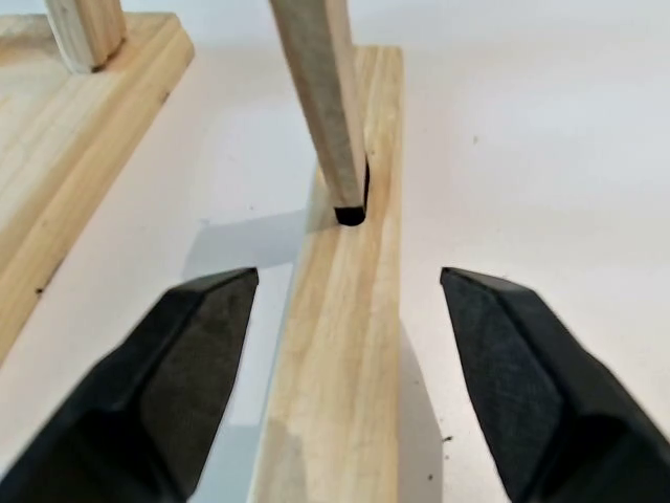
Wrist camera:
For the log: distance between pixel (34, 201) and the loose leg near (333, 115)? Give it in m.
Best guess: 0.132m.
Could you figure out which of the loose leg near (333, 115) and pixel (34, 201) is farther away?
Looks like pixel (34, 201).
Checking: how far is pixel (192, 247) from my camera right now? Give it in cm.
Its depth is about 13.9cm.
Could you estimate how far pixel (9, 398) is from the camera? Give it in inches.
It's roughly 4.4in from the lens.
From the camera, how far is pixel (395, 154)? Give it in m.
Close to 0.130m.
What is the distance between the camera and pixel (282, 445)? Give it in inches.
Looks like 2.8in.
